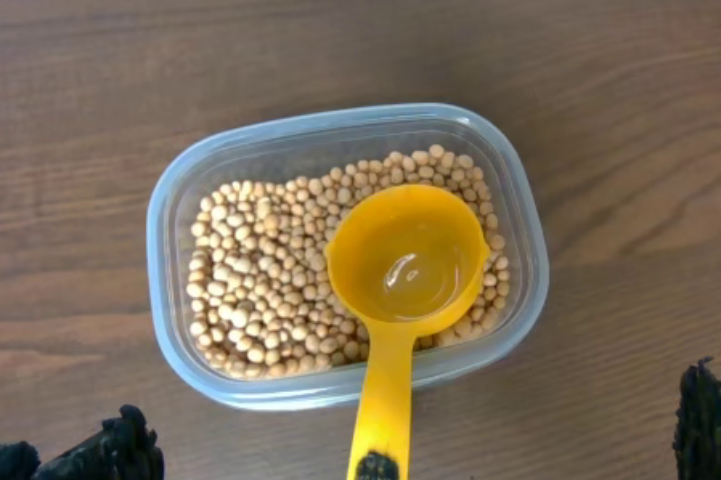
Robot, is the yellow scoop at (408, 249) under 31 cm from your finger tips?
yes

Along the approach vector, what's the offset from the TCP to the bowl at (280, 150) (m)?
I'd say 0.159 m.

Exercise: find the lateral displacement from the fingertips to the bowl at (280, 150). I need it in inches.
Probably 2.1 in to the left.

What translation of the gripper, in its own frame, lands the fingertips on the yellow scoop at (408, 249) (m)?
Go 0.004 m to the right, 0.022 m down and 0.145 m forward.

